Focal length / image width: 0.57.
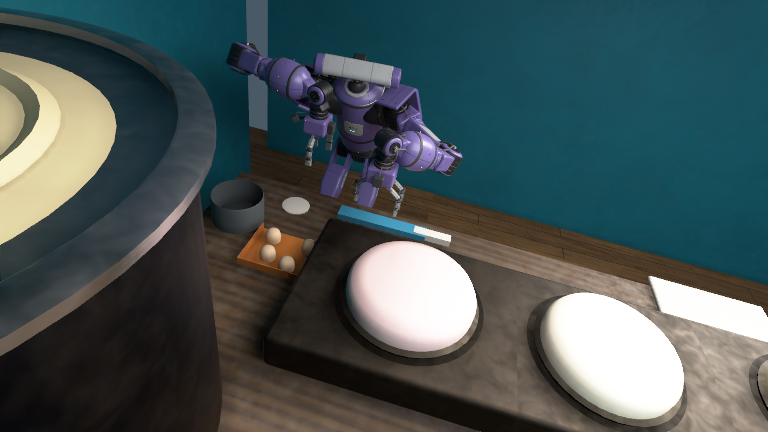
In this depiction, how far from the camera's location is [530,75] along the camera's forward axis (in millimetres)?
2806

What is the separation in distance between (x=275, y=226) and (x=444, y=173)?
0.67 meters

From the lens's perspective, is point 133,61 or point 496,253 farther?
point 496,253

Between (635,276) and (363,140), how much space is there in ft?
7.46

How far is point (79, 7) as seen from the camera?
134.6cm

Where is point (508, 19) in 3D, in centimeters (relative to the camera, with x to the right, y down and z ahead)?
(74.4, -117.4, 264.8)

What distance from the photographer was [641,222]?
10.584ft

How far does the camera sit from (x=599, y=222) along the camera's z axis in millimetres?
3305

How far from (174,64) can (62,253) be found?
50.5 centimetres

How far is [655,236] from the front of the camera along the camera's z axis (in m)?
3.27

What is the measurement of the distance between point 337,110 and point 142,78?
1099mm

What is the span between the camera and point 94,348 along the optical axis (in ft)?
1.70

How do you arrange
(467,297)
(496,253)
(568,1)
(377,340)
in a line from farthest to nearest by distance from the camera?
(568,1)
(496,253)
(467,297)
(377,340)

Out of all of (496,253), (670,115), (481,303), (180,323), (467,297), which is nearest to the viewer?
(180,323)

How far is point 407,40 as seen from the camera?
2854mm

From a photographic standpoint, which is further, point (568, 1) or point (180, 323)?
point (568, 1)

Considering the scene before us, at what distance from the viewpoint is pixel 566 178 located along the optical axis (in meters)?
3.16

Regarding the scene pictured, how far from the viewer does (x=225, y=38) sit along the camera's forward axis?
2.19m

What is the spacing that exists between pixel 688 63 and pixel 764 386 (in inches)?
78.43

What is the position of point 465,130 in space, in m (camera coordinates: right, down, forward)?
(0.574, -0.603, 3.122)

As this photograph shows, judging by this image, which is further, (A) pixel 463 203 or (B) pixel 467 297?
(A) pixel 463 203

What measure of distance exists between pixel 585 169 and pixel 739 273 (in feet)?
4.78

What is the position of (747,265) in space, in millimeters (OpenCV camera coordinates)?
(2652, 361, 3232)
